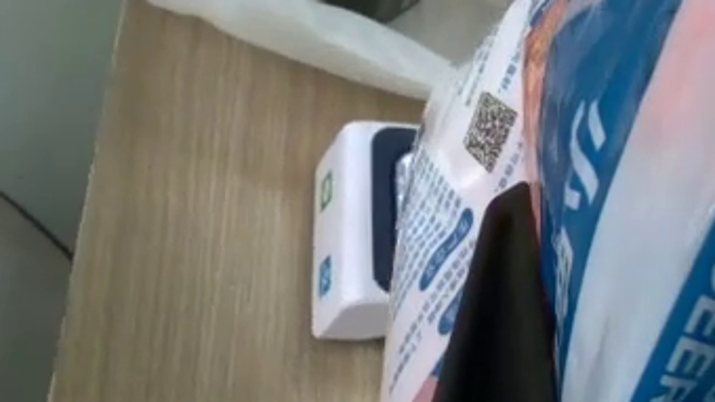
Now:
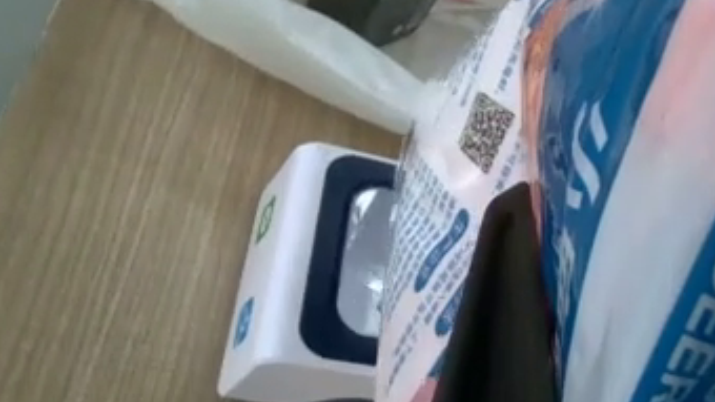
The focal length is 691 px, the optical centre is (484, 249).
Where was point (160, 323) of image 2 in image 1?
[257, 287]
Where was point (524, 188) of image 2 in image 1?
on the gripper
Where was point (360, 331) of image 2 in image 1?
hidden
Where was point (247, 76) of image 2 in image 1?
[284, 68]
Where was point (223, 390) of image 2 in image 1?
[318, 332]
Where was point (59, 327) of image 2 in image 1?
[182, 301]
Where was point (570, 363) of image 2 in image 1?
on the gripper
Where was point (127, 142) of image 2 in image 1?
[200, 142]
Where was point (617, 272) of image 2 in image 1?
on the gripper
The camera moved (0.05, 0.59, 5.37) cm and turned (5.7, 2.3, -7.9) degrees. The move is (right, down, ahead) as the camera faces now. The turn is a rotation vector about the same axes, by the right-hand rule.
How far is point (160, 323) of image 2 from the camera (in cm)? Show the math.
In image 1: (257, 287)
Lens distortion: small
With the camera's turn undone = (257, 287) rotated by (-5.7, -2.3, 7.9) degrees = (216, 323)
Disparity in x = 216 - 160 = 56 px
Pixels from centre = 216 - 484 = -268 px
Depth = (focal length × move right - pixels from centre × move ahead) / disparity = (691 × 0.05 - (-268) × 5.37) / 56 = (34.55 - (-1439.16)) / 56 = 1473.71 / 56 = 26.3 cm
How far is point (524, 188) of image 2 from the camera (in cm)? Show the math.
In image 1: it moves with the camera, so can't triangulate
Depth by eye ≈ 10.5 cm
